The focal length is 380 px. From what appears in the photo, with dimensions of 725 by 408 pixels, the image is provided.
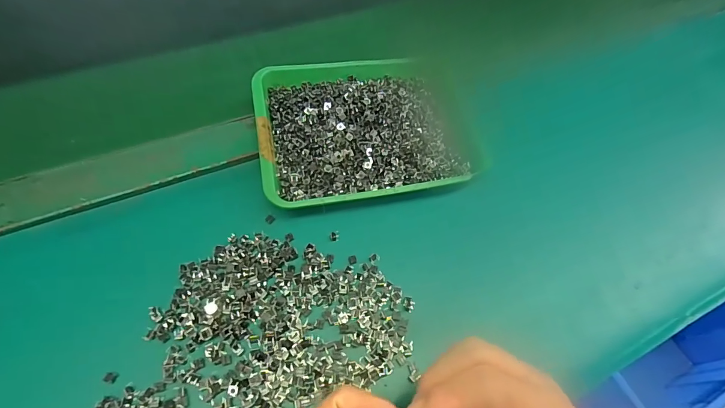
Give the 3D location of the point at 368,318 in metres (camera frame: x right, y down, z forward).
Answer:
(0.005, 0.088, 0.292)

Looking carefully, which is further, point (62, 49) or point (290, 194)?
point (62, 49)

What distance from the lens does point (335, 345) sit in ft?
0.921

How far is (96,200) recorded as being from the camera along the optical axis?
334 millimetres

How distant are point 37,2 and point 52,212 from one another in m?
0.390

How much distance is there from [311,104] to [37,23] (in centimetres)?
45.9

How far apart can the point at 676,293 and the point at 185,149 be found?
463mm

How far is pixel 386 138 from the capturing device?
1.227 ft

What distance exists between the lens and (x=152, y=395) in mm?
255

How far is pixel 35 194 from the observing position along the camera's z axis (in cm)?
32.7

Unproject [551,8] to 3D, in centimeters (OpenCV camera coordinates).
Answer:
(69.8, -72.3, 140.7)

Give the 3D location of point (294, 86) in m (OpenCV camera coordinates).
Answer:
(-0.073, -0.127, 0.410)

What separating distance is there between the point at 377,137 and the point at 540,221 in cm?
18.4

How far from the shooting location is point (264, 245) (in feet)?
1.052

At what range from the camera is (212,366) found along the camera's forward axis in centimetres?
26.9

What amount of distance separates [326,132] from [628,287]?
30.0 centimetres

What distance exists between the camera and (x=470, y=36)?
1.612 metres

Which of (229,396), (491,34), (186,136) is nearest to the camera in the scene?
(229,396)

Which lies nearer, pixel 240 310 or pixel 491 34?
pixel 240 310

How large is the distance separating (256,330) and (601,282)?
0.958ft

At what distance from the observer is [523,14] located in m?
1.496

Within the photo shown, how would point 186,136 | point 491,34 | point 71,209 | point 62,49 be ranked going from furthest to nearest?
point 491,34
point 62,49
point 186,136
point 71,209

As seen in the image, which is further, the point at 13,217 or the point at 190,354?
the point at 13,217
